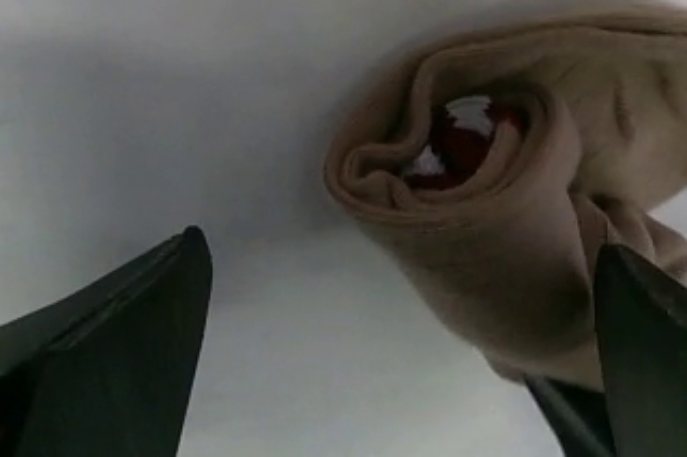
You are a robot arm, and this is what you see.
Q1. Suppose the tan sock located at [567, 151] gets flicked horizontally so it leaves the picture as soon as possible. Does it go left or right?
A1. Right.

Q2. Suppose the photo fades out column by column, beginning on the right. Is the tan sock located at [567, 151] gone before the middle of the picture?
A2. Yes.

